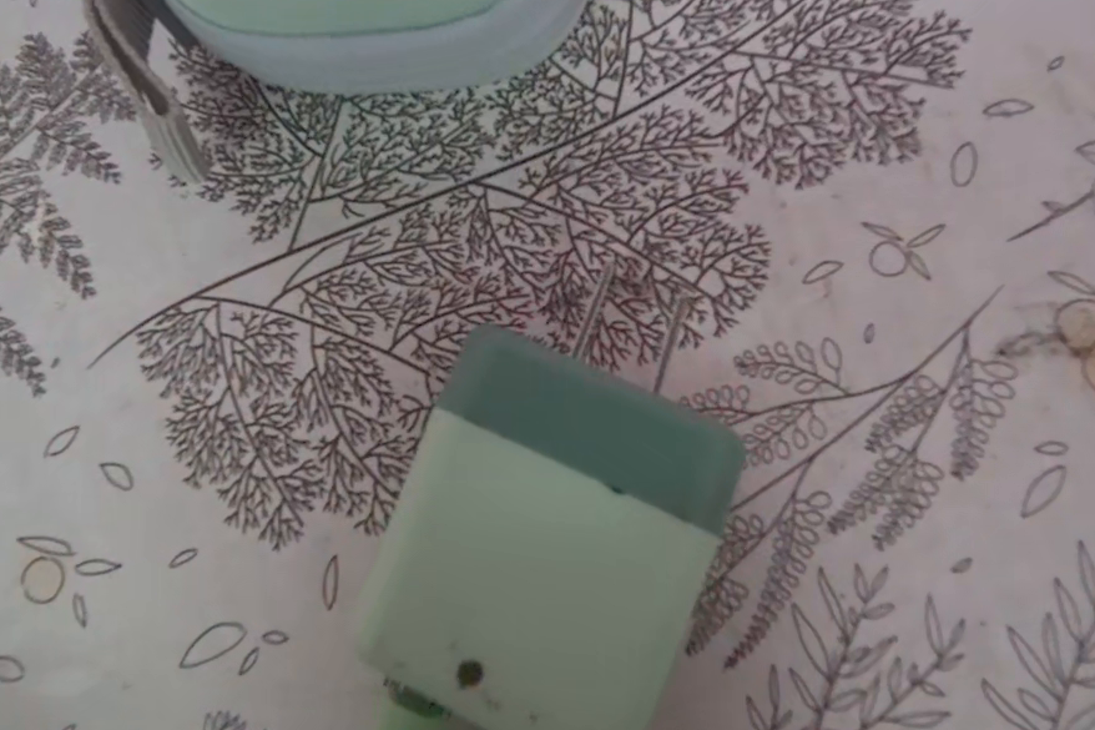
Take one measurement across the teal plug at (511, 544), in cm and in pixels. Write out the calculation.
True span ≈ 3.9 cm
Opposite edges: (401, 498), (690, 619)
Apparent span = √((690 − 401)² + (619 − 498)²) = 313 px
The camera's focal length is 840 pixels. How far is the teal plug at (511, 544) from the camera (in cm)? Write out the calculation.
Distance = focal length × true span ÷ apparent span = 840 × 3.9 ÷ 313 = 10.5 cm
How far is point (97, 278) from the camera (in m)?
0.152
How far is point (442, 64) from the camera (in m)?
0.130
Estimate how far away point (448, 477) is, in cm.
11.0
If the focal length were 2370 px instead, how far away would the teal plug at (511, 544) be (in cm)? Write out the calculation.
Distance = focal length × true span ÷ apparent span = 2370 × 3.9 ÷ 313 = 29.5 cm
